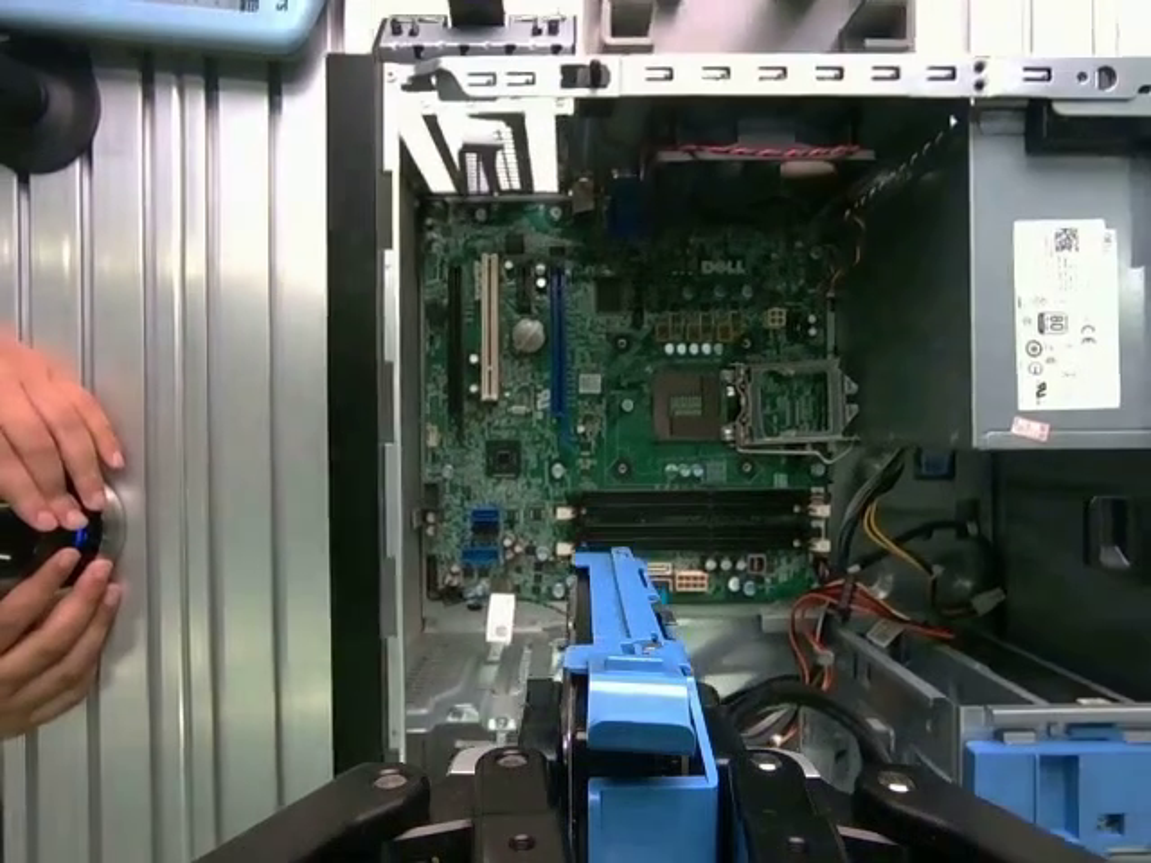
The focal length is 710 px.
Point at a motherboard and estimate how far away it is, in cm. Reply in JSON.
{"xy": [641, 396], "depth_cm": 42.4}
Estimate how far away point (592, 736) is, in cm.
11.1
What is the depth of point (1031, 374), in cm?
28.8
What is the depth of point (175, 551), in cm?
44.4
